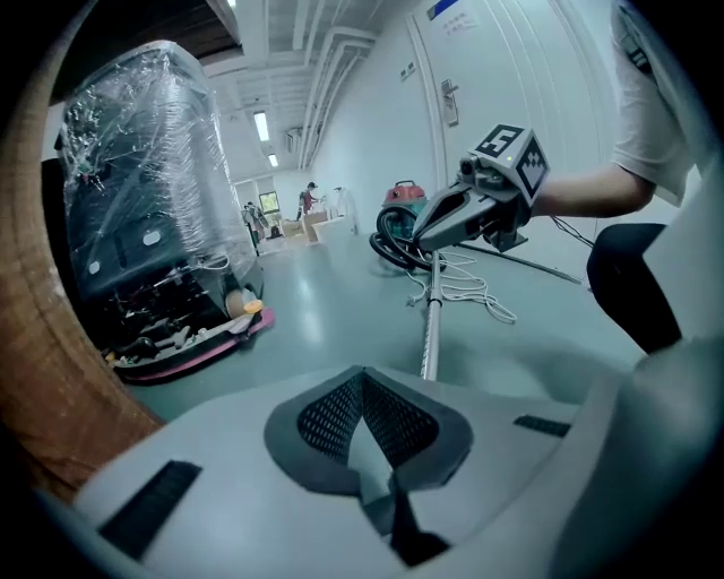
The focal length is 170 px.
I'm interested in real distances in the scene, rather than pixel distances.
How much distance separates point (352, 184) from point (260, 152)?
3.352 metres

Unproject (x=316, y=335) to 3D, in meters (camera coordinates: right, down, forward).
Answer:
(-0.140, 0.154, 0.494)

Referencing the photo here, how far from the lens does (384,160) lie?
1.634 meters

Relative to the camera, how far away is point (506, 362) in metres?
0.304

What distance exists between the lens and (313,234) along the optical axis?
3825mm

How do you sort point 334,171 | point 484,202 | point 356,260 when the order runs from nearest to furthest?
point 484,202 < point 356,260 < point 334,171

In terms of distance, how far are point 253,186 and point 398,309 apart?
262.01 inches

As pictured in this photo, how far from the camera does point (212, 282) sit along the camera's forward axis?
44.7 cm

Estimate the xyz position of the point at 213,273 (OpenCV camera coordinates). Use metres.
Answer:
(-0.458, -0.035, 0.425)

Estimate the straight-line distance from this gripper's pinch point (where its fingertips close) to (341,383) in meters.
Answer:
0.030

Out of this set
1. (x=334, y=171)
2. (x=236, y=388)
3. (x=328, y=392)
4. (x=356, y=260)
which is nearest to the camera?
(x=328, y=392)

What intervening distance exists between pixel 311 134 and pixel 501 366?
4839 millimetres

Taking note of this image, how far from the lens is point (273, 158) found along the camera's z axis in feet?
13.182

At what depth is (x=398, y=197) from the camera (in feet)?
3.146

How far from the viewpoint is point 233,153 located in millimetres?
3137

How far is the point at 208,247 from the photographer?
0.392 meters

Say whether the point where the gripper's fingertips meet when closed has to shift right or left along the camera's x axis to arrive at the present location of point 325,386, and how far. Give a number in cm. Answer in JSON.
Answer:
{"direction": "left", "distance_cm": 2.8}

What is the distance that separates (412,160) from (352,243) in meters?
0.943

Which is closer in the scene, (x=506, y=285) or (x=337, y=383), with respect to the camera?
(x=337, y=383)

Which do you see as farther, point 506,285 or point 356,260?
point 356,260

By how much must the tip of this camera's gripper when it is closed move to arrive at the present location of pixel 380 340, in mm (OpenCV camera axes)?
(41, 98, 334)

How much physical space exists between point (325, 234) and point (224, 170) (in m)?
2.488

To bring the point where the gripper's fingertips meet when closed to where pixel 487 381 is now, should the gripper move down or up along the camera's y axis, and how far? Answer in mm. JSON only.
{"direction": "down", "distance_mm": 149}

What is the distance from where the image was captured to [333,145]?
110.40 inches

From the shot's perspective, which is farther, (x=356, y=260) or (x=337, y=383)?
(x=356, y=260)

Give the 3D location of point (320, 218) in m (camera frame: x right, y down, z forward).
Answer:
(-0.967, -1.529, 3.746)

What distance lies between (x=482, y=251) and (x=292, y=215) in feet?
19.004
